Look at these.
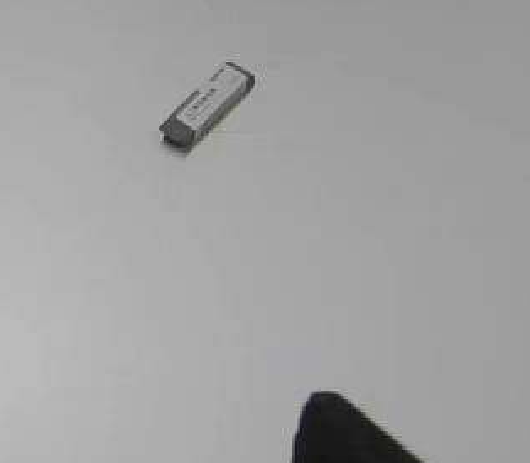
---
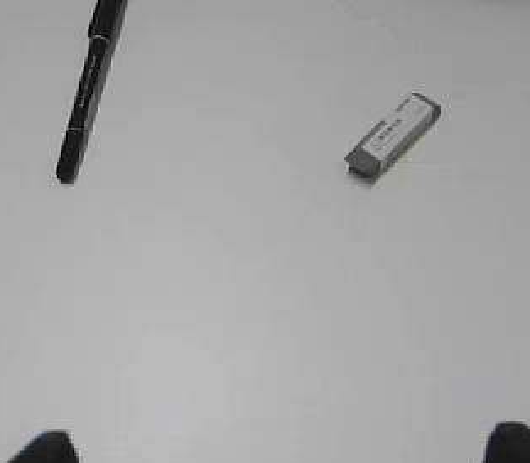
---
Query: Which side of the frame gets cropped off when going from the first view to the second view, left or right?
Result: right
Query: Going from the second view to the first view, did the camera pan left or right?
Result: right
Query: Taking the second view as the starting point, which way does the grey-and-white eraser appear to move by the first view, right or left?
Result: left
